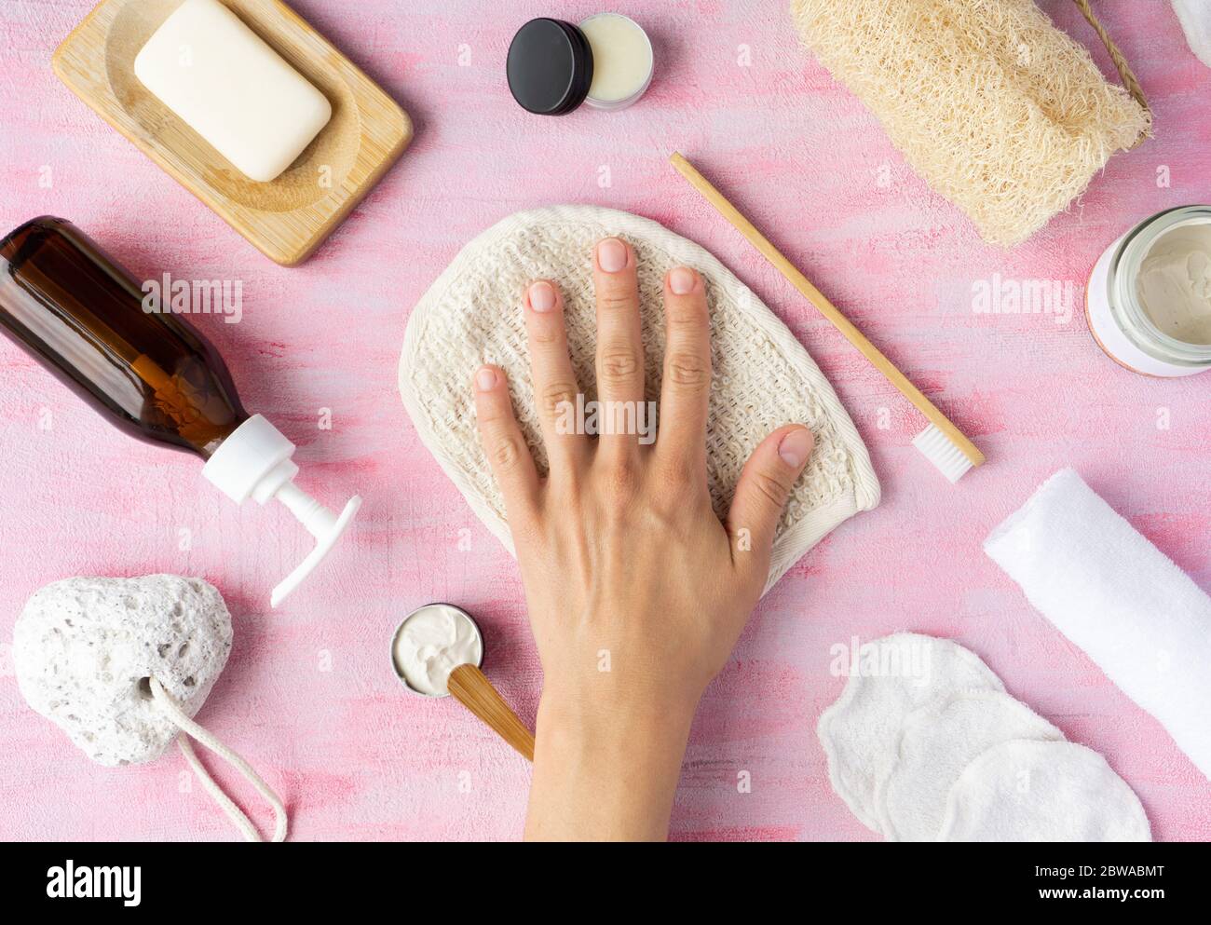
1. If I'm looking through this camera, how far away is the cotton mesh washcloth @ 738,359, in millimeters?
456 mm.
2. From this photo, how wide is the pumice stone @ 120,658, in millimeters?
77 mm.
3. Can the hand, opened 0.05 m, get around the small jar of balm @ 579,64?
Yep.
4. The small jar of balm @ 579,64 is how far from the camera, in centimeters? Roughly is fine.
44 cm.
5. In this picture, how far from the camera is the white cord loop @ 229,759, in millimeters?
452 mm.
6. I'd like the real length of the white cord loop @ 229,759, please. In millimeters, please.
86 mm.
